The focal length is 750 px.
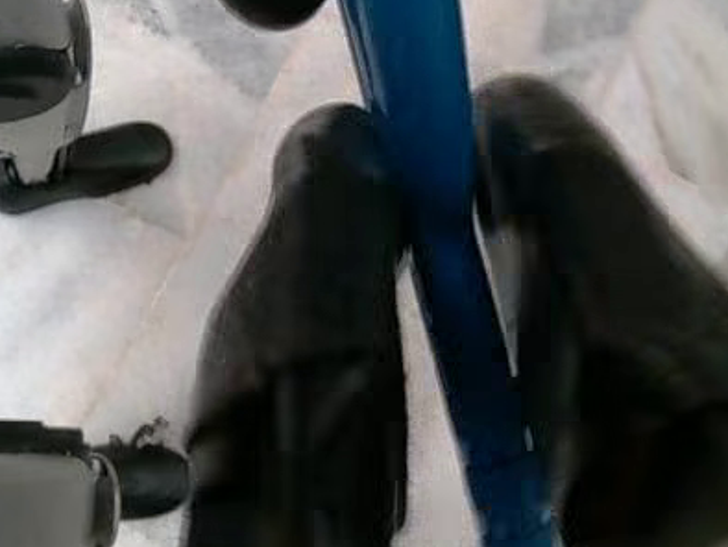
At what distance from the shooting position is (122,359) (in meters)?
0.743

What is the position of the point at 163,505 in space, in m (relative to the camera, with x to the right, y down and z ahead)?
(-0.181, 0.209, 0.689)

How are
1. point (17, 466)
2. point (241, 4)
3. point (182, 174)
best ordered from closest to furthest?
point (241, 4)
point (17, 466)
point (182, 174)

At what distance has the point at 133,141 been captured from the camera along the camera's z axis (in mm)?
746

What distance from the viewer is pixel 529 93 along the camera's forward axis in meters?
0.089

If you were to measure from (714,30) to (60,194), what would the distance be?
0.782 m

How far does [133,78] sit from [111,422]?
0.363 m

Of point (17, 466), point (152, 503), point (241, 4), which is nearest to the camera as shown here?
point (241, 4)

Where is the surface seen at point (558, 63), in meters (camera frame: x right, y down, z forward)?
(0.231, -0.250, 0.867)

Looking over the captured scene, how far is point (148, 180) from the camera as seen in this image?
30.22 inches

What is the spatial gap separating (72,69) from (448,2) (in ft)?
1.401

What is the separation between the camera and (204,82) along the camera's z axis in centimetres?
81.0

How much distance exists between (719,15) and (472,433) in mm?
975

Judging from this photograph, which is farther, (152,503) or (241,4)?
(152,503)

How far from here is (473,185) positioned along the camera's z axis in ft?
0.276

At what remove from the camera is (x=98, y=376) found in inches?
29.06

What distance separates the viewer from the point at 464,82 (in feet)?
0.254

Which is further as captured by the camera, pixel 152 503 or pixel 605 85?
pixel 605 85

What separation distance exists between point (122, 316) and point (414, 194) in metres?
0.714

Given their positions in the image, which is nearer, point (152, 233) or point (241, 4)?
point (241, 4)

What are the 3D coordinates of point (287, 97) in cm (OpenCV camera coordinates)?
(-8.4, -19.6, 81.5)

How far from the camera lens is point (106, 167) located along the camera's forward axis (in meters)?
0.731

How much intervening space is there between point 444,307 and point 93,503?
1.232 ft
